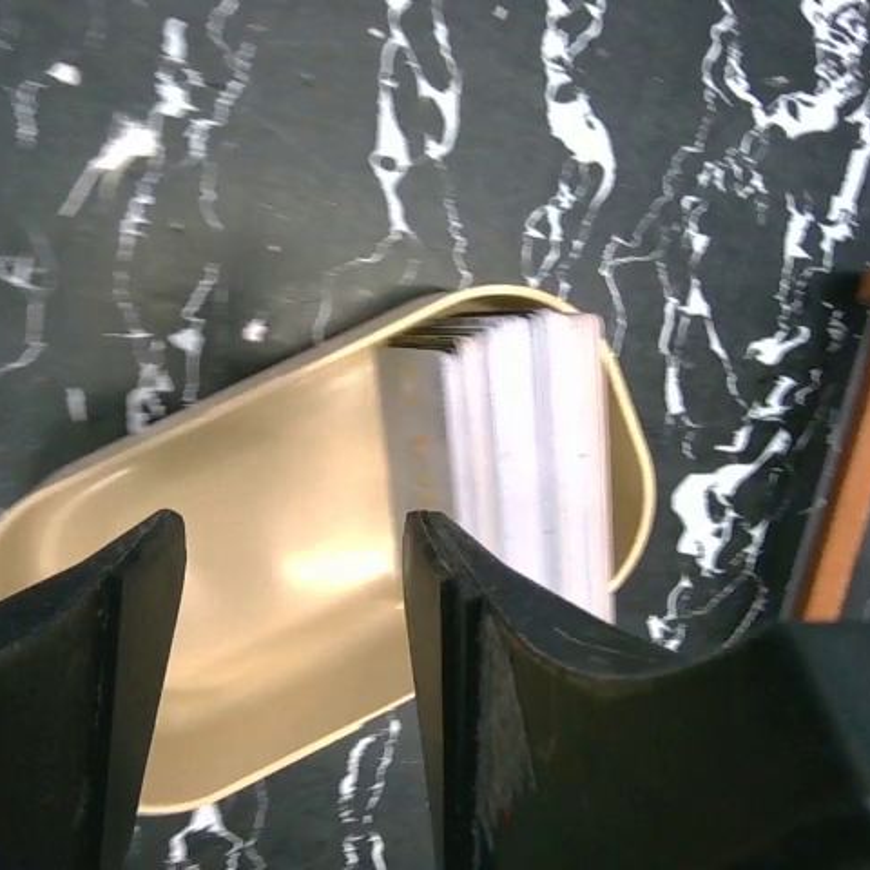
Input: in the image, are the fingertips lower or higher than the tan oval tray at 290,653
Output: Higher.
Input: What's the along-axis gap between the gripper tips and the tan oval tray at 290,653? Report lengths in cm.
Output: Roughly 1.5 cm.
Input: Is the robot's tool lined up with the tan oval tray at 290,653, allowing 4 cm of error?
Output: No.
